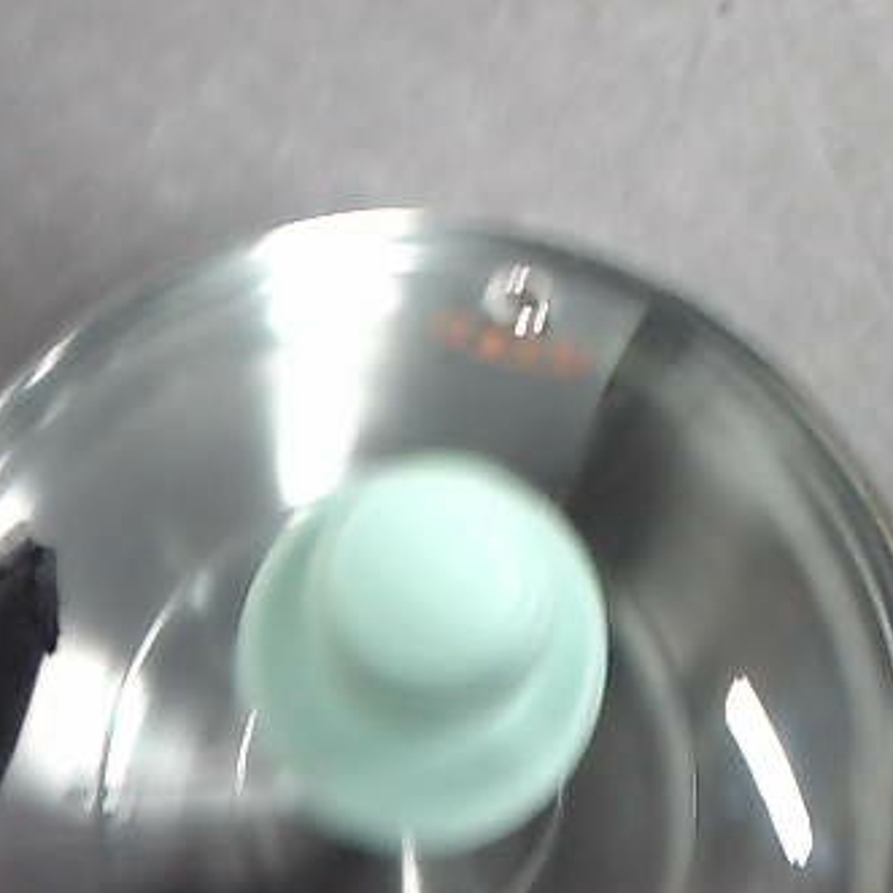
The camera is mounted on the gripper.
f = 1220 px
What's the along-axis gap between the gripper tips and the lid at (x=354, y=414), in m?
~0.098 m

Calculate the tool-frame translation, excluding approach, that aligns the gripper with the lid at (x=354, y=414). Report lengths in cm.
Left by 3.0 cm, down by 3.2 cm

